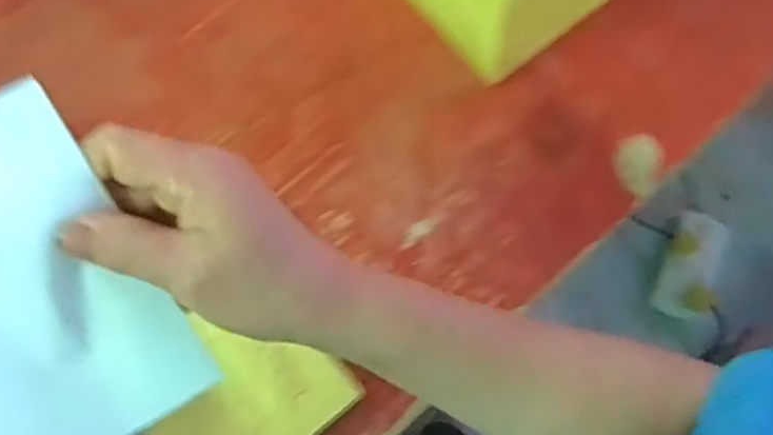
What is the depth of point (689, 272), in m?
1.397
